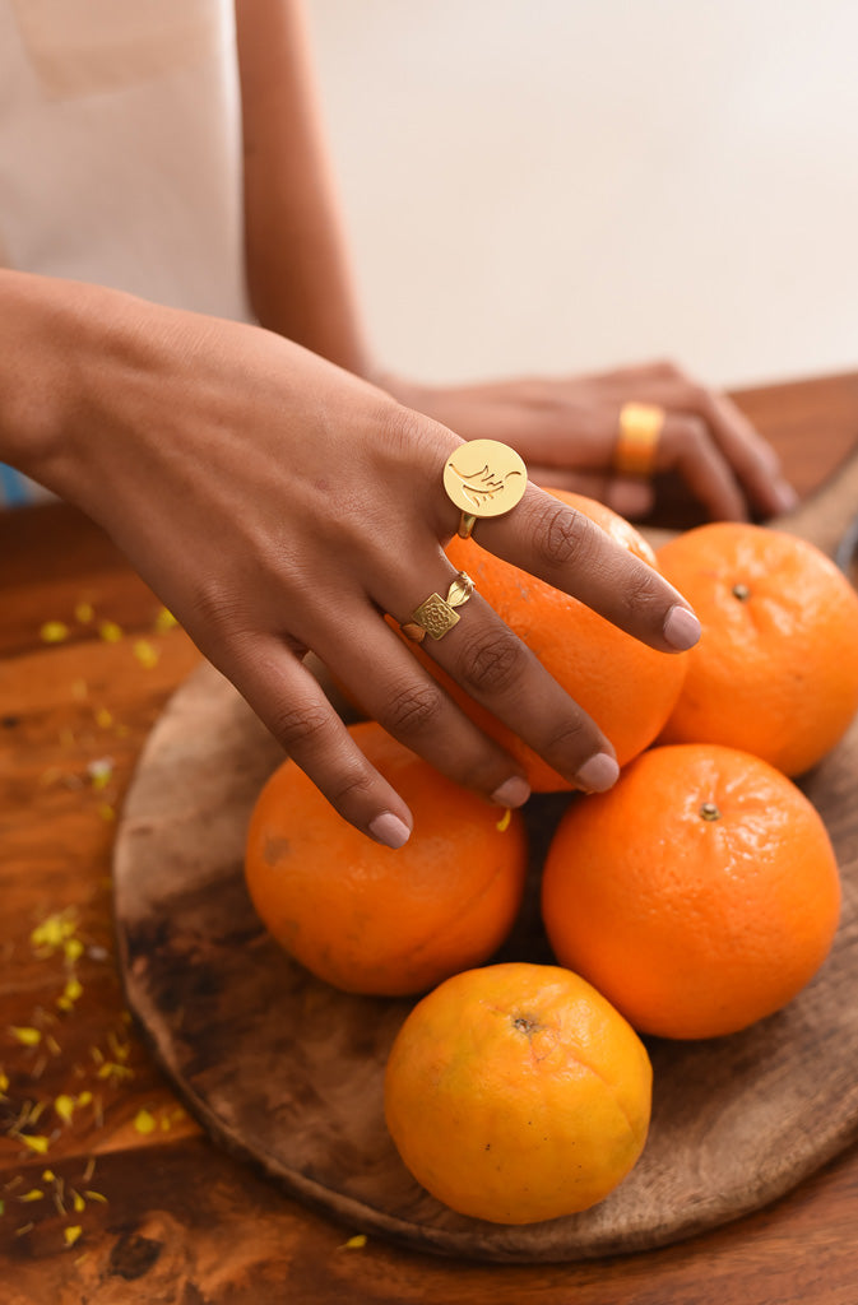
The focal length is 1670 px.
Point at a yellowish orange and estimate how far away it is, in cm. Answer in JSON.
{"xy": [518, 1094], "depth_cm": 41.9}
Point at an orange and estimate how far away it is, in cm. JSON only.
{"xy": [694, 890], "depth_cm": 44.7}
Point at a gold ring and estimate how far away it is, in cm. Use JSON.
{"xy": [483, 481], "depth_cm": 43.7}
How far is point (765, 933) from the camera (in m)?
0.446
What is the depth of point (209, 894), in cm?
53.5
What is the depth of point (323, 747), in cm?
45.0
